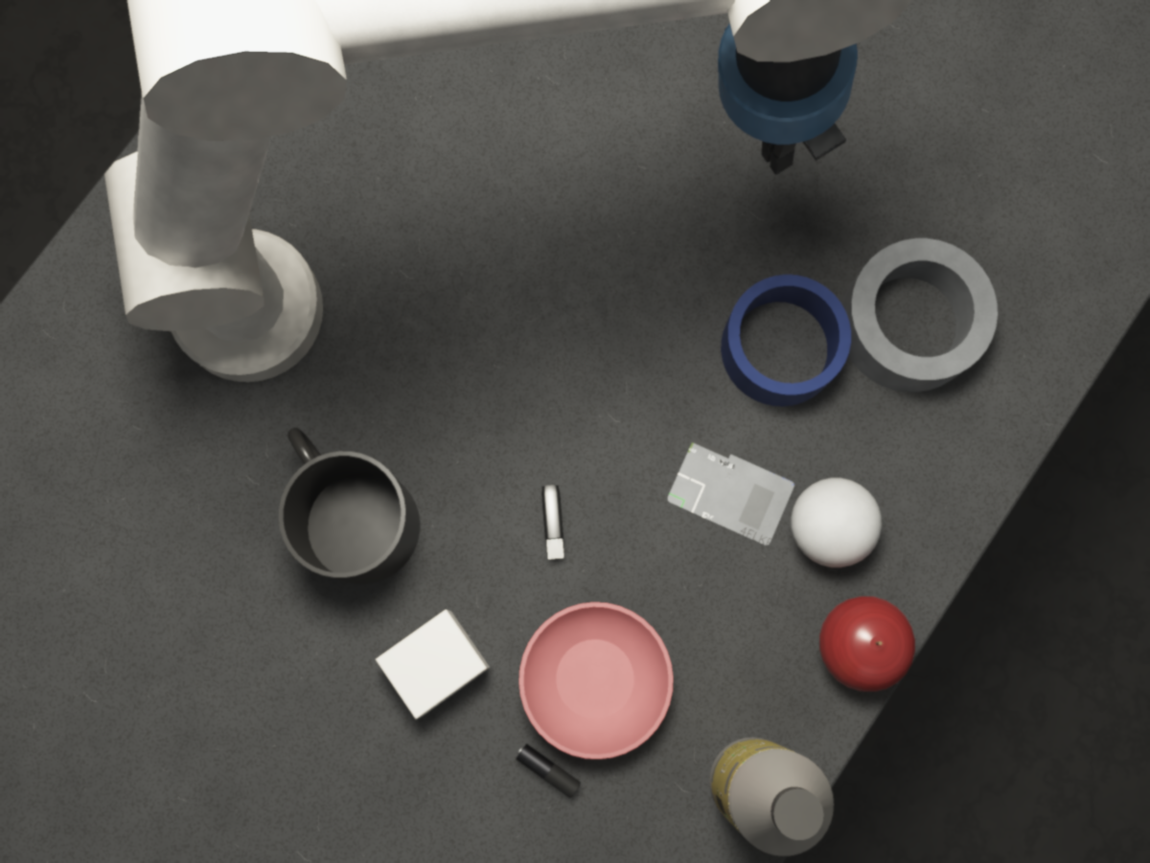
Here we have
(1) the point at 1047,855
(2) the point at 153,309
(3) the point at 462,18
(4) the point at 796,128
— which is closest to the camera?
(3) the point at 462,18

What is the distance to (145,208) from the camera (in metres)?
0.767

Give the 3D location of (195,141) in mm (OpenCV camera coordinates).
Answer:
(-188, -143, 651)

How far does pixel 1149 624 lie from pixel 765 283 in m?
1.006

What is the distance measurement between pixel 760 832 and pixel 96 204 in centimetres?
70.3

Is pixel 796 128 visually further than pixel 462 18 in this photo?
Yes

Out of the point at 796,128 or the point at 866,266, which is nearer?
the point at 796,128

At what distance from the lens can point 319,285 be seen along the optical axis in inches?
41.31

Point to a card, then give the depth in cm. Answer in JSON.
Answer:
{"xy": [730, 492], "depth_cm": 102.3}

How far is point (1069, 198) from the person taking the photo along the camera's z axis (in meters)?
1.065

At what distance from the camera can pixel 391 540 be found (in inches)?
39.85

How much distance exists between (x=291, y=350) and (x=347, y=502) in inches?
4.90

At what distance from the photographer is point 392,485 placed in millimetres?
1019

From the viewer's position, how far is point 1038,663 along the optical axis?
1.709m

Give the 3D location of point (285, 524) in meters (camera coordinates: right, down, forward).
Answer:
(-0.204, 0.065, 0.927)

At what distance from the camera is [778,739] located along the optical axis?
99.3 centimetres

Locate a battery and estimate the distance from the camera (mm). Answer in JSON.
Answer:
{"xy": [548, 770], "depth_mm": 975}

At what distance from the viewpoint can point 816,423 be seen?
1.033 m

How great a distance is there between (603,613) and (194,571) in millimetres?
317
